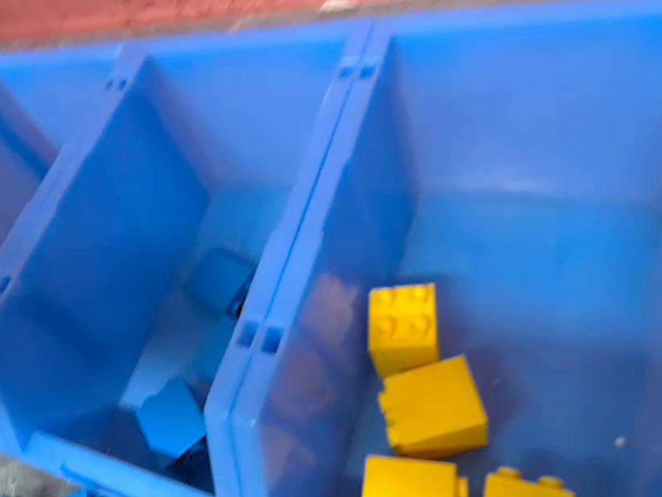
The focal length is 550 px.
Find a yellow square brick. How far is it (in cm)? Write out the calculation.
Location: (402, 310)
Endpoints: (368, 333), (436, 328)
Apparent size = sqrt((436 - 368)**2 + (333 - 328)**2) = 68 px
Real size ~ 3.1 cm
Depth = focal length * real size / apparent size = 550 * 3.1 / 68 = 25.1 cm
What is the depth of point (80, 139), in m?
0.31
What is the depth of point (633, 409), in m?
0.25
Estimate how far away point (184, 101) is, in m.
0.35
